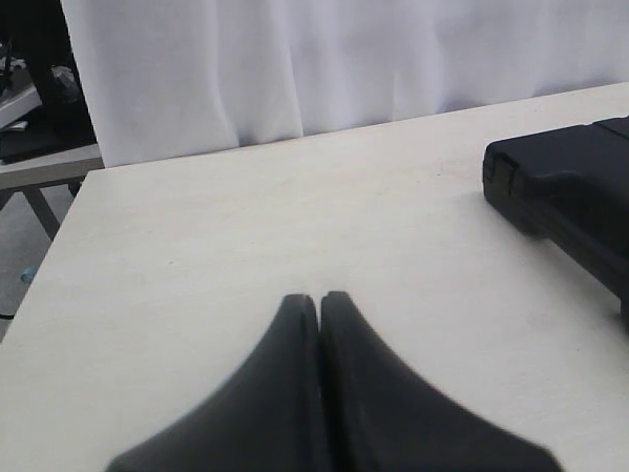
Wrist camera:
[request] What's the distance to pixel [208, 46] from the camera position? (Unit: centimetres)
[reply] roughly 59.1 centimetres
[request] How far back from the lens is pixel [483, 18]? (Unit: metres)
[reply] roughly 0.648 metres
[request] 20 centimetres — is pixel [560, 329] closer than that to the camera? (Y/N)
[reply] N
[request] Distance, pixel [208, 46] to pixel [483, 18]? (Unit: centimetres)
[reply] roughly 34.5 centimetres
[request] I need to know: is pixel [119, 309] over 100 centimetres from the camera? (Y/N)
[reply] N
